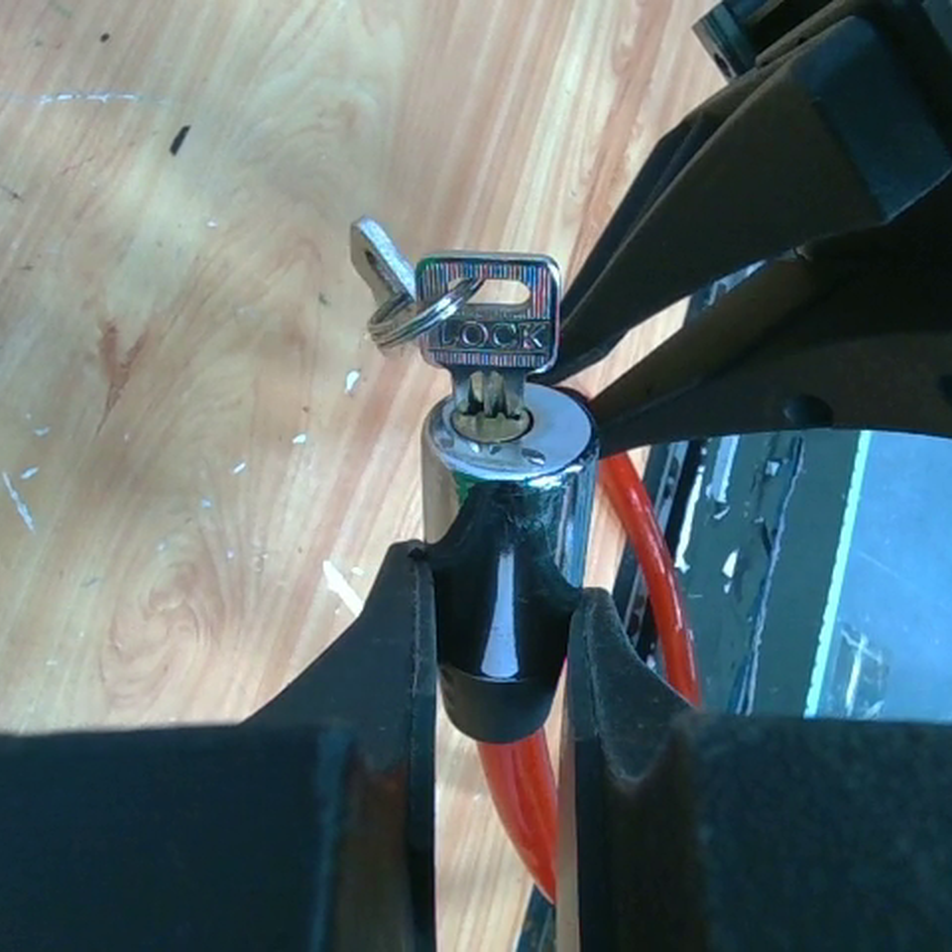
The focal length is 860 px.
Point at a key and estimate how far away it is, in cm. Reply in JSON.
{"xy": [488, 342], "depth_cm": 11.1}
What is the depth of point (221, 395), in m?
0.246
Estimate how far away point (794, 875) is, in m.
0.032
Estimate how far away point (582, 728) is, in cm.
8.2
